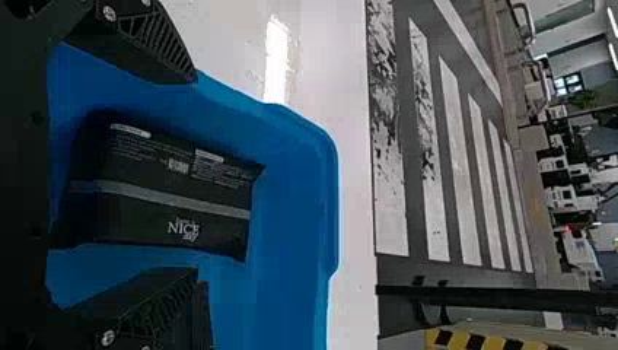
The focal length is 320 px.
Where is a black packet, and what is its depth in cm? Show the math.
Pixel: (158, 190)
Edge pixels: (68, 176), (250, 212)
Apparent span = √((250 − 68)² + (212 − 176)²) = 186 px
Physical span ≈ 12.8 cm
Depth = focal length × physical span ÷ apparent span = 320 × 12.8 ÷ 186 = 22.0 cm
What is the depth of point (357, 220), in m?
0.418
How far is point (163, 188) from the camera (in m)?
0.216
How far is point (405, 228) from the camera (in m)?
2.136
